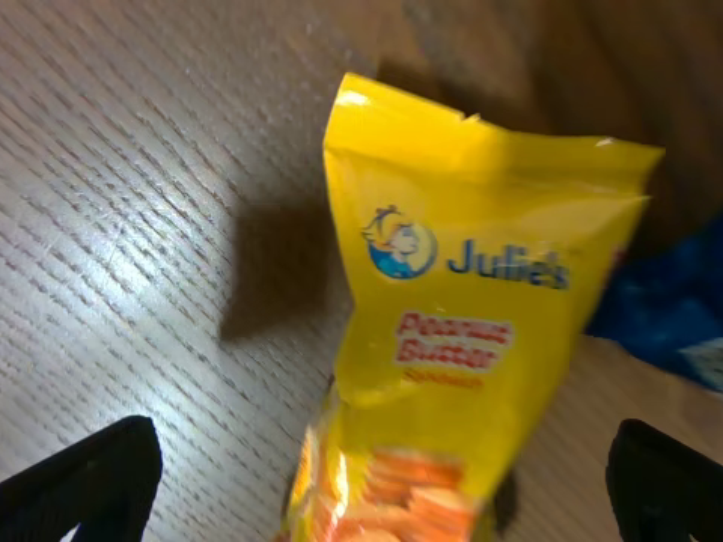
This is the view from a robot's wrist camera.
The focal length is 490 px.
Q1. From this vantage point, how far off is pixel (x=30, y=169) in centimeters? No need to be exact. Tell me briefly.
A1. 11 centimeters.

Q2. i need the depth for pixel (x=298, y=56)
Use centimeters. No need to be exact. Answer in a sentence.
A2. The camera is 10 centimeters from pixel (x=298, y=56).

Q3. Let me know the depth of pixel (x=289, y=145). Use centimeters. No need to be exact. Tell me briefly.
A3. 11 centimeters, roughly.

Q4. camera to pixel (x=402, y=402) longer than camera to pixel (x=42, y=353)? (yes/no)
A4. no

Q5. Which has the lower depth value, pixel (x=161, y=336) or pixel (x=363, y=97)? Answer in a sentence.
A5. Pretty sure it's pixel (x=363, y=97).

